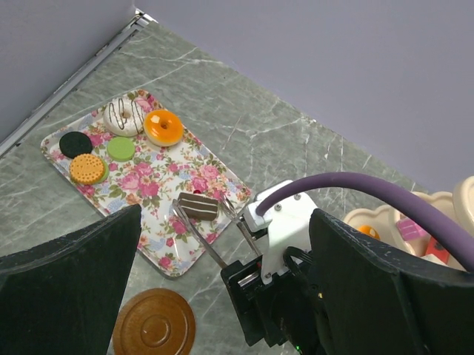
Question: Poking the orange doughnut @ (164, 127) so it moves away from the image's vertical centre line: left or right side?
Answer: Right.

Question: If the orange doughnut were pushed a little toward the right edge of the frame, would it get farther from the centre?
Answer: No.

